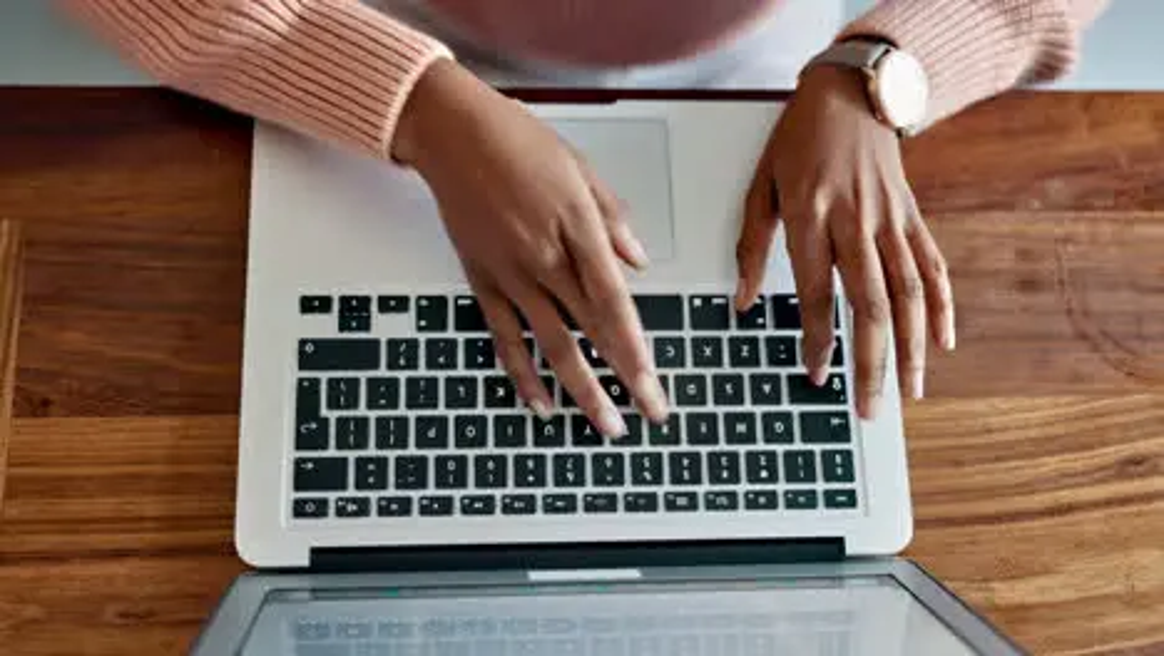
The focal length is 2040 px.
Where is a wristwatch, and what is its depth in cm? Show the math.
Pixel: (884, 80)
Opposite edges: (836, 43), (923, 113)
Apparent span = sqrt((923 - 836)^2 + (113 - 43)^2) = 112 px
Actual span ≈ 5.6 cm
Distance from the camera = focal length * actual span / apparent span = 2040 * 5.6 / 112 = 102.0 cm
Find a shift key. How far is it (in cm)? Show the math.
Pixel: (339, 354)
Opposite edges: (299, 354), (379, 354)
Apparent span = 379 - 299 = 80 px
Actual span ≈ 3.8 cm
Distance from the camera = focal length * actual span / apparent span = 2040 * 3.8 / 80 = 96.9 cm
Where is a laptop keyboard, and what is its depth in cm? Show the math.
Pixel: (563, 463)
Opposite edges: (294, 413), (851, 428)
Apparent span = sqrt((851 - 294)^2 + (428 - 413)^2) = 557 px
Actual span ≈ 26.9 cm
Distance from the camera = focal length * actual span / apparent span = 2040 * 26.9 / 557 = 98.5 cm
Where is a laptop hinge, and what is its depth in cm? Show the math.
Pixel: (575, 557)
Opposite edges: (312, 557), (844, 552)
Apparent span = sqrt((844 - 312)^2 + (557 - 552)^2) = 532 px
Actual span ≈ 25.4 cm
Distance from the camera = focal length * actual span / apparent span = 2040 * 25.4 / 532 = 97.4 cm
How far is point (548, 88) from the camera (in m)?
1.071
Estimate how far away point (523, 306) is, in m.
0.985
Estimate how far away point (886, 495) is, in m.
0.993
